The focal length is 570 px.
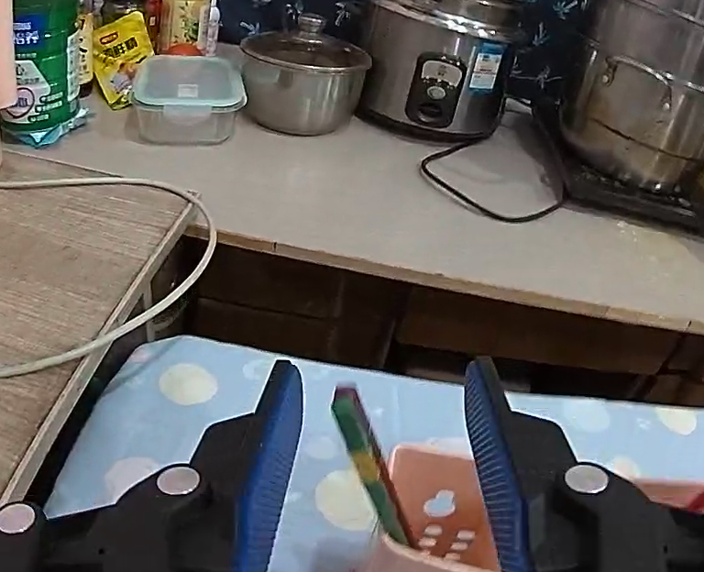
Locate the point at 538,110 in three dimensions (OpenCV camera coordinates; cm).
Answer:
(34.3, -31.9, 96.0)

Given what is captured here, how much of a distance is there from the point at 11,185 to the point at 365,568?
19.19 inches

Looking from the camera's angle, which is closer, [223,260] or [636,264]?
[636,264]

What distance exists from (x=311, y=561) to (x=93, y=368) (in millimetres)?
198

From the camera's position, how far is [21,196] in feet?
1.602

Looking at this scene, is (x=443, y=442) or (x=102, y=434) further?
(x=443, y=442)

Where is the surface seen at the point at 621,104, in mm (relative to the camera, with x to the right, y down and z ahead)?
(361, -236, 663)

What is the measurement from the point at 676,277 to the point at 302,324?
1.652ft

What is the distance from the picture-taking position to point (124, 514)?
0.237ft

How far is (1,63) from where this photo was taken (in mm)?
407

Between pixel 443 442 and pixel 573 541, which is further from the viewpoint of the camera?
pixel 443 442

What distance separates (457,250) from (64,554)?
560 millimetres

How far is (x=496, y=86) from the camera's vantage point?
0.780 metres

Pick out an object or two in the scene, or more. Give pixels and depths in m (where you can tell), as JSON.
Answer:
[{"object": "small pot", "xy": [302, 76], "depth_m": 0.704}, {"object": "blue dotted cloth", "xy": [160, 456]}, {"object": "counter", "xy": [380, 200], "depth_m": 0.658}, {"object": "steel steamer pot", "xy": [665, 81], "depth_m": 0.603}, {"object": "green-and-red chopstick", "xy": [371, 470], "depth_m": 0.187}, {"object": "rice cooker", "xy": [440, 58], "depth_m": 0.721}]

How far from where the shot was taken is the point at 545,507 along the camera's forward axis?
7.5cm

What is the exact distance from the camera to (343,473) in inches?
15.73

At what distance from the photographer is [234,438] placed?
94mm

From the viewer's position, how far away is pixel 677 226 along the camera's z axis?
0.745 meters
